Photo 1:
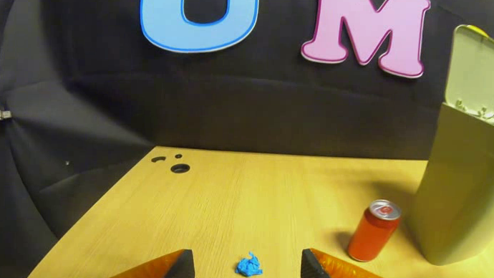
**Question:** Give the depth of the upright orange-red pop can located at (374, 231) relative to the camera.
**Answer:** Approx. 28.0 centimeters.

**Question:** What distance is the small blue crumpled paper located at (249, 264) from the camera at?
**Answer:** Approx. 29.3 centimeters.

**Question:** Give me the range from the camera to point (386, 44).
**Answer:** Approx. 45.9 centimeters.

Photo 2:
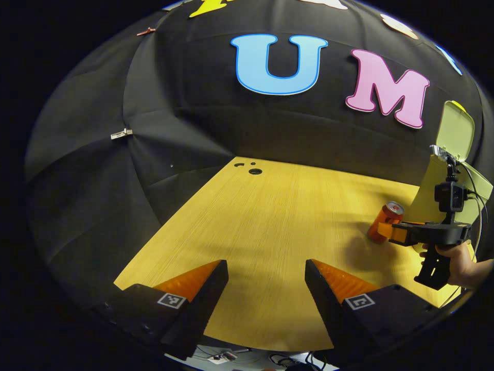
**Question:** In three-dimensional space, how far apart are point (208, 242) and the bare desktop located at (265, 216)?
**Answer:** Approx. 16.7 centimeters.

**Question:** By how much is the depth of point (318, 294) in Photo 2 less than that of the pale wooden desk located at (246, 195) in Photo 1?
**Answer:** 39.4 centimeters.

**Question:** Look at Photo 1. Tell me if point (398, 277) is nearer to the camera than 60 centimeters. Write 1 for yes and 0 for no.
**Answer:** 1

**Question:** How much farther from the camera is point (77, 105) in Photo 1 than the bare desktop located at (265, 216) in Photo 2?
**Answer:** 12.7 centimeters.

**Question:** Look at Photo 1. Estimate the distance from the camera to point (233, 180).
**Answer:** Approx. 54.4 centimeters.

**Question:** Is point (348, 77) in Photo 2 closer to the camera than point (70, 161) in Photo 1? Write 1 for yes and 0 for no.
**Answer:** 1

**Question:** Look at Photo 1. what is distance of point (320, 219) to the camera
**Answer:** Approx. 41.8 centimeters.

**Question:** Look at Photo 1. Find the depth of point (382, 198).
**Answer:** Approx. 47.6 centimeters.

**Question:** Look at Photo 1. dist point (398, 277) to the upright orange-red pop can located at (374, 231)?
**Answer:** Approx. 13.0 centimeters.

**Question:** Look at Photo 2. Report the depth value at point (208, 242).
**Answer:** Approx. 34.8 centimeters.

